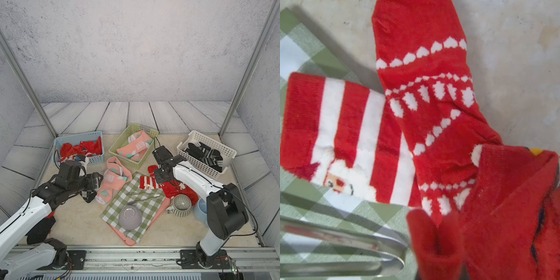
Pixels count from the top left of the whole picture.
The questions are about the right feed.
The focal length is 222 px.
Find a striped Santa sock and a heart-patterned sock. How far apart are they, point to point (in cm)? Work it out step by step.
Striped Santa sock: at (342, 138), depth ≈ 16.1 cm
Heart-patterned sock: at (428, 70), depth ≈ 16.6 cm
Gap in the image plane ≈ 7.7 cm
Depth gap = 16.6 − 16.1 = 0.5 cm
Straight-line distance = √(gap in the image plane² + depth gap²) = √(7.7² + 0.5²) = 7.7 cm
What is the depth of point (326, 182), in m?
0.165
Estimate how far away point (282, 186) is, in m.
0.178
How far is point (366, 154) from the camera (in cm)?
16.3
